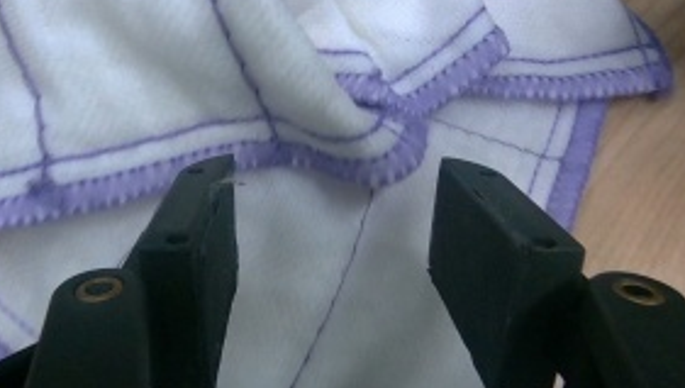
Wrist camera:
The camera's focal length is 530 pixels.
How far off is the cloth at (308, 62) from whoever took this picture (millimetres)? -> Its depth is about 103 mm.
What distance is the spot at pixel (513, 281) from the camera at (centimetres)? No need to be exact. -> 7 cm, roughly.
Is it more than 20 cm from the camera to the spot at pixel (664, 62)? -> Nope
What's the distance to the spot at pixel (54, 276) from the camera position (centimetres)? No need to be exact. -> Maybe 11 cm.
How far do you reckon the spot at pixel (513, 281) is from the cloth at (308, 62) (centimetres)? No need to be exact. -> ~6 cm
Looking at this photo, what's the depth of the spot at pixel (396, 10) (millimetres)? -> Around 128 mm.
